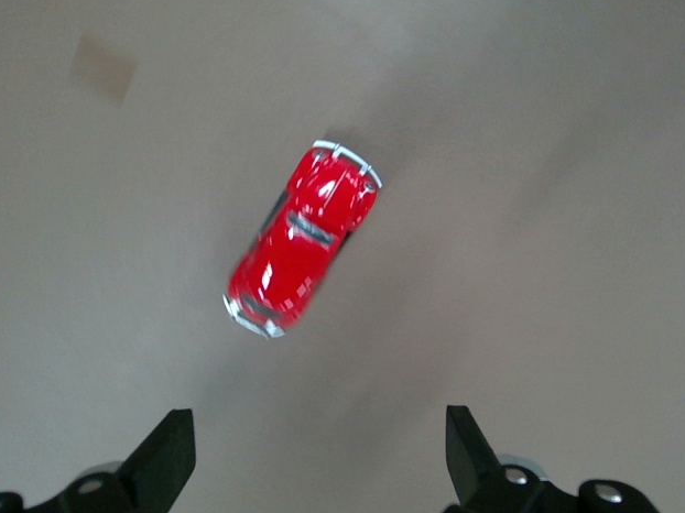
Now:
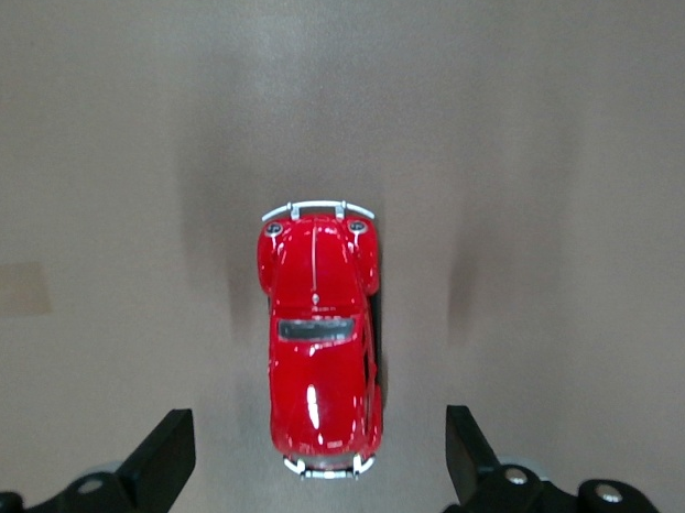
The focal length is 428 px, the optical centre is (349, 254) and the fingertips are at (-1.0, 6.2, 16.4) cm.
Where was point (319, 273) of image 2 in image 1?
[332, 200]
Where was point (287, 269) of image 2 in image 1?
[313, 184]
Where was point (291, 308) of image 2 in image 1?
[301, 209]
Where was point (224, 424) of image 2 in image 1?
[204, 244]
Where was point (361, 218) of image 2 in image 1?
[373, 183]
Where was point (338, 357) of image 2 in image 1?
[308, 253]
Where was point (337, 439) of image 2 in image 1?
[271, 301]
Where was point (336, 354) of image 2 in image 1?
[307, 251]
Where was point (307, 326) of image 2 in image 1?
[304, 224]
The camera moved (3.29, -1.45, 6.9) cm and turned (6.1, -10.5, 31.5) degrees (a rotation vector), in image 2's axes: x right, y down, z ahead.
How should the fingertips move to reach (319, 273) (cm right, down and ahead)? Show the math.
Match in image 1: (332, 200)
Lens distortion: small
Corrected for the turn = (332, 200) rotated by (-6.1, 10.5, -31.5) degrees = (393, 239)
Parallax in x = 393 - 319 = 74 px
Pixels from centre = 393 - 349 = 44 px
Depth = (focal length * move right - pixels from centre * move ahead) / parallax = (428 * 3.29 - 44 * 6.9) / 74 = (1408.12 - 303.6) / 74 = 1104.52 / 74 = 14.9 cm
Right of the camera = (x - centre x) * depth / focal length = (319 - 349) * 14.9 / 428 = -1.0 cm
Down from the camera = (y - centre y) * depth / focal length = (273 - 254) * 14.9 / 428 = 0.7 cm
Offset = (right, down, depth) - fingertips = (-1.0, 0.7, 14.9) - (-1.0, 6.2, 16.4) = (0.0, -5.5, -1.5) cm
If I closed now, would that point be between the fingertips? no
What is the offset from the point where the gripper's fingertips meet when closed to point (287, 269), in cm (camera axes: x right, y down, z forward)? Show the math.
Match in image 1: (313, 184)
Lens distortion: small
Corrected for the turn = (313, 184) rotated by (-6.1, 10.5, -31.5) degrees = (369, 236)
Parallax in x = 369 - 287 = 82 px
Pixels from centre = 369 - 349 = 20 px
Depth = (focal length * move right - pixels from centre * move ahead) / parallax = (428 * 3.29 - 20 * 6.9) / 82 = (1408.12 - 138) / 82 = 1270.12 / 82 = 15.5 cm
Right of the camera = (x - centre x) * depth / focal length = (287 - 349) * 15.5 / 428 = -2.2 cm
Down from the camera = (y - centre y) * depth / focal length = (269 - 254) * 15.5 / 428 = 0.5 cm
Offset = (right, down, depth) - fingertips = (-2.2, 0.5, 15.5) - (-1.0, 6.2, 16.4) = (-1.2, -5.7, -0.9) cm
If I closed now, would that point be between the fingertips? no
